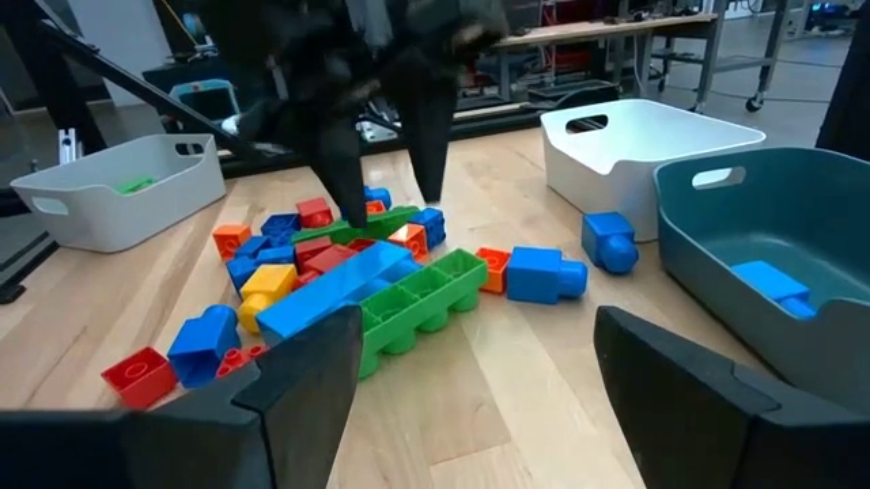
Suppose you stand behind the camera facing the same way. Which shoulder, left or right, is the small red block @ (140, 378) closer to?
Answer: left
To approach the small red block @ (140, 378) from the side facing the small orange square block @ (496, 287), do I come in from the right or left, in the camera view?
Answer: right
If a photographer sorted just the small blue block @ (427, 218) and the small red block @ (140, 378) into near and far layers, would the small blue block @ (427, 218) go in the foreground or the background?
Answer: the background
